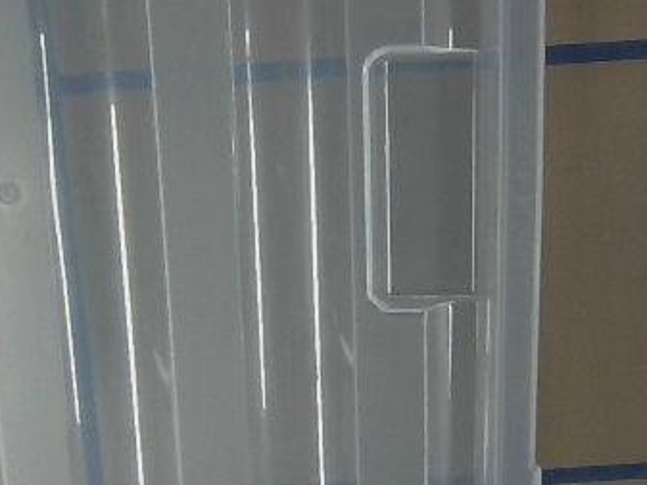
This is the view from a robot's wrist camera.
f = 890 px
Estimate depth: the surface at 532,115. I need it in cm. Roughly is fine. 29 cm
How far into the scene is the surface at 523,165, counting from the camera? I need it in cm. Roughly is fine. 28 cm
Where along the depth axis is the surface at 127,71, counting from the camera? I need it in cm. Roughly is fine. 44 cm
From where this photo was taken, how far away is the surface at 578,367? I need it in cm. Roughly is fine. 50 cm
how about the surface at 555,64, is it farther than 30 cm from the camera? yes
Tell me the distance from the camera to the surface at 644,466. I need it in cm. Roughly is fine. 52 cm
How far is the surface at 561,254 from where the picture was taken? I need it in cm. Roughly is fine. 49 cm
